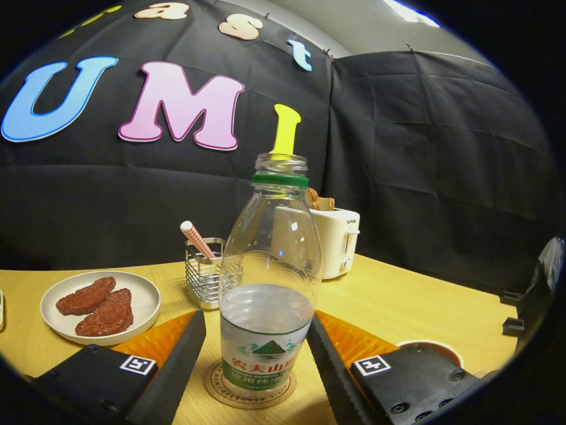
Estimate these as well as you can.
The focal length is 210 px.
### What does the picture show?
A gripper reaches around an open, partly filled bottle on a wooden table, with a plate of brown food, a wire basket and a toaster nearby, and colorful letters on a black curtain behind.

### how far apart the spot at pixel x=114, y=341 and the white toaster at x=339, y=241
435mm

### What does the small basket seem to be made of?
metal wire

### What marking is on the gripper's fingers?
black-and-white square tags

